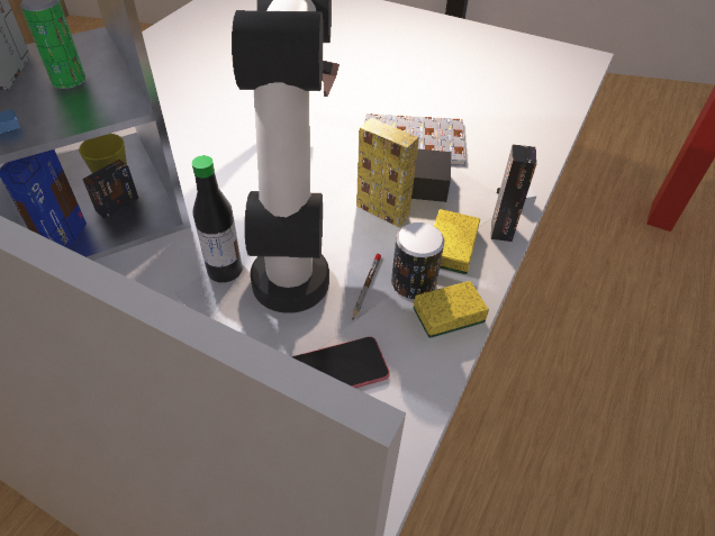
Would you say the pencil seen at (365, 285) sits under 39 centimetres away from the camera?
no
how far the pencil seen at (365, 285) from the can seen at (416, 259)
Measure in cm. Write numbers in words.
twelve centimetres
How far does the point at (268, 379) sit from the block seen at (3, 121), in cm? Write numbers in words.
seventy-five centimetres
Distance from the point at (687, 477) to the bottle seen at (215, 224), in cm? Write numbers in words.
one hundred fifty-nine centimetres
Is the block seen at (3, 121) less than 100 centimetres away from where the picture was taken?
yes
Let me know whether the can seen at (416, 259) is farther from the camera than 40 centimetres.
yes
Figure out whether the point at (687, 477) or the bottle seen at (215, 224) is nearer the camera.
the bottle seen at (215, 224)
